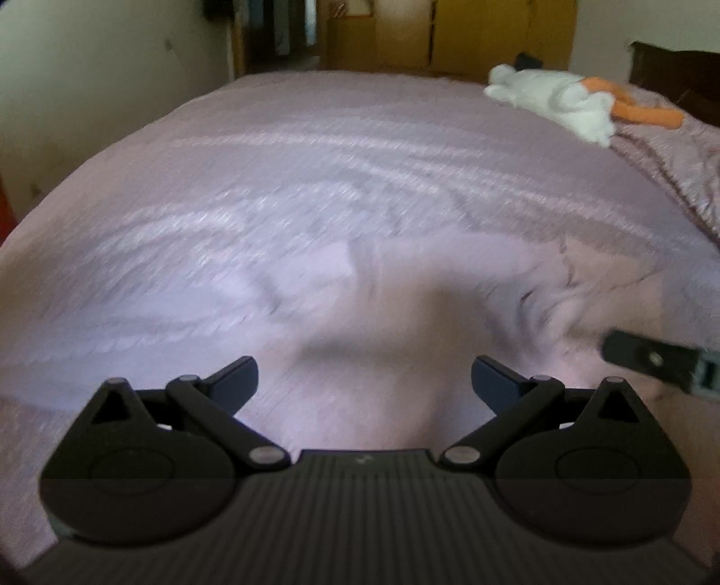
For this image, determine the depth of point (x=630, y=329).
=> ~26.3 cm
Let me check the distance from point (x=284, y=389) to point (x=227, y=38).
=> ~342.6 cm
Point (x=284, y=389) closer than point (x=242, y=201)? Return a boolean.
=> True
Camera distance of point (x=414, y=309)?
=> ~27.6 cm
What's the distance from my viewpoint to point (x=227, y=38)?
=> ~236.5 cm
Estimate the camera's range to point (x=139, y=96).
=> ~156.4 cm
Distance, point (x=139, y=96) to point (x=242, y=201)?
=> ~207.4 cm
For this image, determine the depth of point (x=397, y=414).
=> ~20.8 cm
